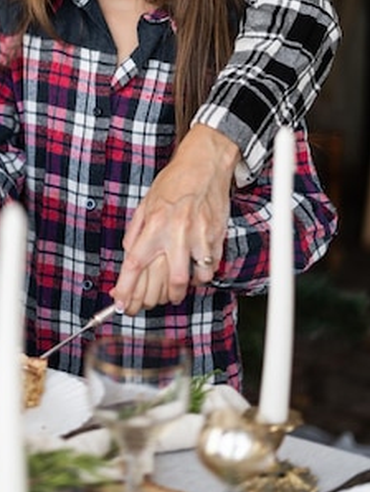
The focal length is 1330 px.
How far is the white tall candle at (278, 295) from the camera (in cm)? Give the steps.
Endpoints: (289, 128), (273, 425)
Physical size ≈ 25.0 cm
Size in pixels = √((289 - 273)² + (425 - 128)²) = 297 px
Distance = focal length × physical size / size in pixels = 1330 × 25.0 / 297 = 112.0 cm
